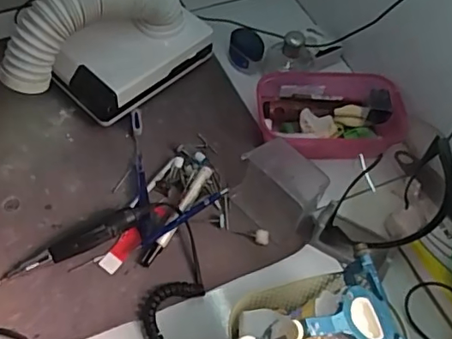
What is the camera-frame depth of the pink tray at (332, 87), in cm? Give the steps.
Edges: (258, 114), (407, 114)
Actual size parallel to the image plane ≈ 20.5 cm
Size in pixels = 407 - 258 = 149 px
Focal length ≈ 530 px
Distance from the camera = focal length · actual size / size in pixels = 530 · 20.5 / 149 = 72.9 cm
